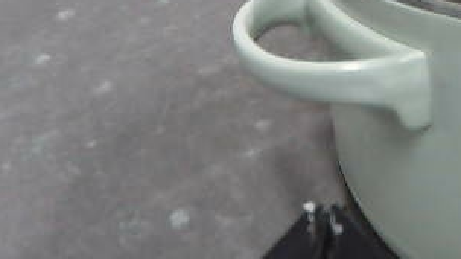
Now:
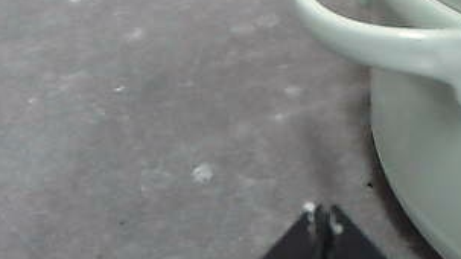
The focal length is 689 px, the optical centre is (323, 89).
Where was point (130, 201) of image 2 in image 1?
[110, 256]
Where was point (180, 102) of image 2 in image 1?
[152, 151]
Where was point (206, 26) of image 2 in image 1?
[172, 71]
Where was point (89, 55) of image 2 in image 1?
[59, 114]
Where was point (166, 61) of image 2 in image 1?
[136, 111]
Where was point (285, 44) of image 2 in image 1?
[251, 80]
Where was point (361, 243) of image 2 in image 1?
on the gripper
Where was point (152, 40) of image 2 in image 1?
[121, 91]
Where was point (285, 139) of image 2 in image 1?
[258, 175]
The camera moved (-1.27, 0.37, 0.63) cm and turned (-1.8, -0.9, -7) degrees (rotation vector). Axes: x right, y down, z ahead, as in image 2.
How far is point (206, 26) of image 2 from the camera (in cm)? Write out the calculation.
Same point in image 1: (172, 71)
Lens distortion: small
Corrected for the turn = (172, 71) rotated by (1.8, 0.9, 7) degrees = (188, 32)
Parallax in x = 188 − 206 = -18 px
Pixels from centre = 188 − 323 = -135 px
Depth = (focal length × move right − pixels from centre × move ahead) ÷ parallax = (689 × (-1.27) − (-135) × 0.63) ÷ (-18) = (-875.03 − (-85.05)) ÷ (-18) = -789.98 ÷ (-18) = 43.9 cm
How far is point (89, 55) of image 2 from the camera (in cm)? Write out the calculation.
Same point in image 1: (59, 114)
Lens distortion: small
Corrected for the turn = (59, 114) rotated by (1.8, 0.9, 7) degrees = (72, 61)
Parallax in x = 72 − 89 = -17 px
Pixels from centre = 72 − 323 = -251 px
Depth = (focal length × move right − pixels from centre × move ahead) ÷ parallax = (689 × (-1.27) − (-251) × 0.63) ÷ (-17) = (-875.03 − (-158.13)) ÷ (-17) = -716.9 ÷ (-17) = 42.2 cm
